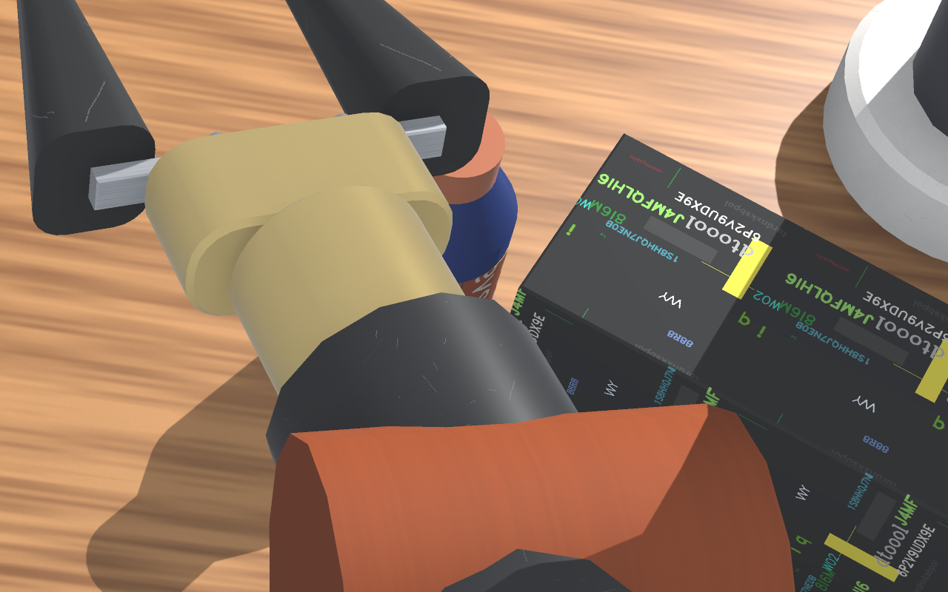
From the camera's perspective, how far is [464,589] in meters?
0.555

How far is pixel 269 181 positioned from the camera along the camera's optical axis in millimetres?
677

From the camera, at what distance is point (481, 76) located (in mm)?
970

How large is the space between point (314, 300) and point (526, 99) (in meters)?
0.336

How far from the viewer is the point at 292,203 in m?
0.672

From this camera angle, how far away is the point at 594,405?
2.476ft

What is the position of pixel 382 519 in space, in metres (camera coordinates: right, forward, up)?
(-0.019, 0.563, -0.046)

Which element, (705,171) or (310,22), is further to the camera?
(705,171)

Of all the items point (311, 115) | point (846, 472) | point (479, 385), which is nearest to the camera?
point (479, 385)

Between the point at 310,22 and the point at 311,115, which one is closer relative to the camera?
the point at 310,22

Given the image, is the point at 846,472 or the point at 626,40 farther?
the point at 626,40

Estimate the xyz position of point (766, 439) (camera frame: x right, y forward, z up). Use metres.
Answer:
(0.077, 0.729, -0.038)

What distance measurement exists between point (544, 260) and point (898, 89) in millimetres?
256

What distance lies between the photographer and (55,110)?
2.252 feet

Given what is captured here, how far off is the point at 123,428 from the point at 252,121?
0.133 metres

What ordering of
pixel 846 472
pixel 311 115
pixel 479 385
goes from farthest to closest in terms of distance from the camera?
pixel 311 115 > pixel 846 472 > pixel 479 385

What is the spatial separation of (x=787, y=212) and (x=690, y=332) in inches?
9.15

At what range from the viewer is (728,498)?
0.581m

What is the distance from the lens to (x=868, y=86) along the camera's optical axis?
95.2cm

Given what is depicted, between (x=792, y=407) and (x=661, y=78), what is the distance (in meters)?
0.279

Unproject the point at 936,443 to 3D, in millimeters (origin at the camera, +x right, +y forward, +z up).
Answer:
(122, 728, -39)

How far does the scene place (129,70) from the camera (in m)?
0.943

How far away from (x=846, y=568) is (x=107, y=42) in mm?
343
